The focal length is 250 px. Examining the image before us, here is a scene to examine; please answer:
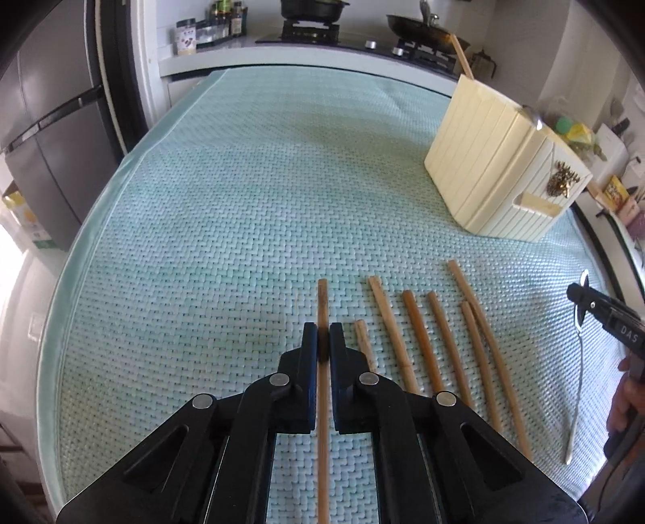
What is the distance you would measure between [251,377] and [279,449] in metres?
0.04

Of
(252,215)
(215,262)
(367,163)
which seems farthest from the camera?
(367,163)

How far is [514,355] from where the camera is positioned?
142 mm

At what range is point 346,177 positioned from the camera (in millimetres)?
224

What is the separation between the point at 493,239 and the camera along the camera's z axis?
8.30 inches

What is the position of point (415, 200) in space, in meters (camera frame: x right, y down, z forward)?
(0.091, -0.064, 0.221)

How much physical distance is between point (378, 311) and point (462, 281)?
3.06 inches

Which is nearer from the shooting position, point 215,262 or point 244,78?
point 215,262

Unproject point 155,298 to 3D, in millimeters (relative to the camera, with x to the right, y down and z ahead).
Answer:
(-109, 20, 137)

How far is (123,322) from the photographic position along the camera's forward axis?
0.12m

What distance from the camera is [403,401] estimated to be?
0.06 m

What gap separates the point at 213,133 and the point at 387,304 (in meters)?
0.27

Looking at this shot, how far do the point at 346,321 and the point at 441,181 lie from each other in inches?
7.18

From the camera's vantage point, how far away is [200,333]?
0.13 meters

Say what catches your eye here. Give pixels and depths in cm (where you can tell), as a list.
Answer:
- holder (496, 161): 15.0 cm
- spoon (579, 382)
- pale green woven mat (241, 201): 19.0 cm
- wooden chopstick (322, 296): 14.1 cm
- fridge (48, 133)

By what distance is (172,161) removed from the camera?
211 millimetres

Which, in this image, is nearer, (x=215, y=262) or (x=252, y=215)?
(x=215, y=262)

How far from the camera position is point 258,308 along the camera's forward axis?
0.473 ft
